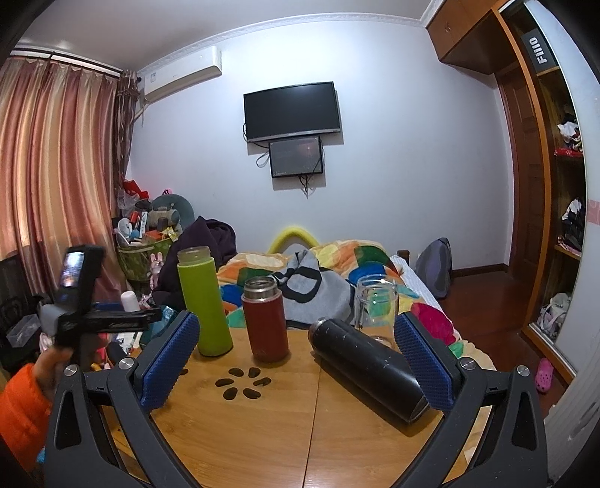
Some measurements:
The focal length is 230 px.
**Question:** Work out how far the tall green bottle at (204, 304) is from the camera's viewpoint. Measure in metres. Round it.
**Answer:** 0.34 metres

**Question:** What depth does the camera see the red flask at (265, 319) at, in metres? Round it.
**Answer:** 0.32 metres

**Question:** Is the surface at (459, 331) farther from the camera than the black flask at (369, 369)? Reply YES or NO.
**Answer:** YES

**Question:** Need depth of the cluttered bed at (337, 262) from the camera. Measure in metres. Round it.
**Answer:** 1.01 metres

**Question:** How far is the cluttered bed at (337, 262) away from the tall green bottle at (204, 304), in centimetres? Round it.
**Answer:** 75 centimetres

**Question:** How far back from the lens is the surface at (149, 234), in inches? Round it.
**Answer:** 65 inches

